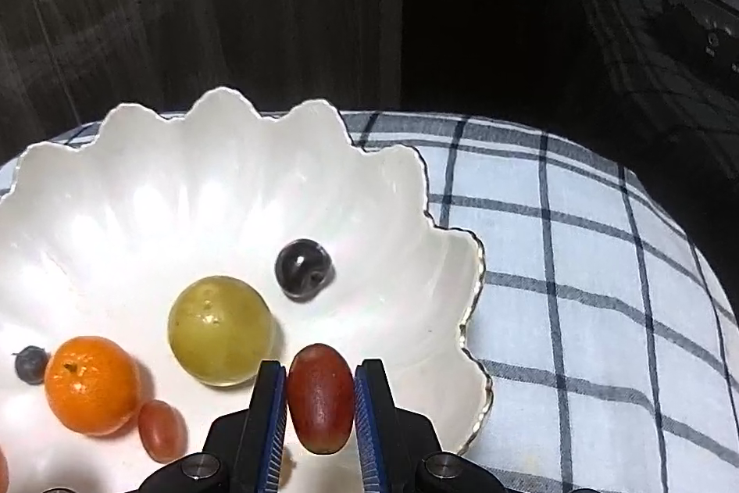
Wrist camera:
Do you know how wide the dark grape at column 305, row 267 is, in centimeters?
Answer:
2.8 cm wide.
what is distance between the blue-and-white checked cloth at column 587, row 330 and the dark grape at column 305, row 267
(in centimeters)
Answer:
Estimated: 14.9 cm.
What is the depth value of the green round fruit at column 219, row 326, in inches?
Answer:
That's 7.5 in.
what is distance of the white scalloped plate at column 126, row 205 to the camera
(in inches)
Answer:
The depth is 10.8 in.
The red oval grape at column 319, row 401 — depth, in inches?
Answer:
The red oval grape at column 319, row 401 sits about 4.5 in away.
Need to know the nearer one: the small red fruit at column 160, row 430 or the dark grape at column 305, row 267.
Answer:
It's the small red fruit.
